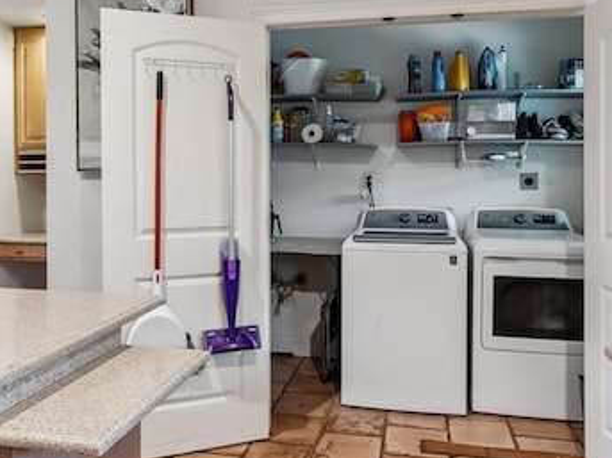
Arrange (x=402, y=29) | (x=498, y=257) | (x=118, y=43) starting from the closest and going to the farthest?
1. (x=118, y=43)
2. (x=498, y=257)
3. (x=402, y=29)

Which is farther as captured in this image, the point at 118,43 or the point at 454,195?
the point at 454,195

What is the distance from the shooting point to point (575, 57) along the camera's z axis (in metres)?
3.26

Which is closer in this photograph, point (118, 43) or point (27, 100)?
point (118, 43)

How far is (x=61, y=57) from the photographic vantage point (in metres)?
2.69

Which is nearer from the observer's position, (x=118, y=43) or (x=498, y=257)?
(x=118, y=43)

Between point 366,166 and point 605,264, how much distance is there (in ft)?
5.71

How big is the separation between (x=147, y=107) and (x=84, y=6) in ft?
2.68

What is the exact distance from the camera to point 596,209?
2.11 m

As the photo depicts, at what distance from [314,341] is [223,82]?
205 cm

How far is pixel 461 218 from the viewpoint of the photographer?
11.3 ft

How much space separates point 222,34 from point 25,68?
6.66ft

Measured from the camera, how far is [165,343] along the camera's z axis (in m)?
2.24

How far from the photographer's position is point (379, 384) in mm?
2835

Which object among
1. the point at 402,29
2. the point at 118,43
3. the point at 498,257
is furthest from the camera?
the point at 402,29

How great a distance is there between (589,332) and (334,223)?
1784 millimetres

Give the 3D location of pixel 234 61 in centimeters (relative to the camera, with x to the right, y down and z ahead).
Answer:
(-33, -77, 236)

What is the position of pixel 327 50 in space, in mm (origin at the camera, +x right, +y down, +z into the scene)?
(152, -1249, 3567)

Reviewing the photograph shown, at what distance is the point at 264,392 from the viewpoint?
255cm

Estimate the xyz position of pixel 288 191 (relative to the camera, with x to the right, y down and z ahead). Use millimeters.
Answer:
(-122, -273, 3690)

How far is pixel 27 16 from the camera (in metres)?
3.35

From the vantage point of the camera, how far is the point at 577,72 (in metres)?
3.11

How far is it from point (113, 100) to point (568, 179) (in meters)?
2.74
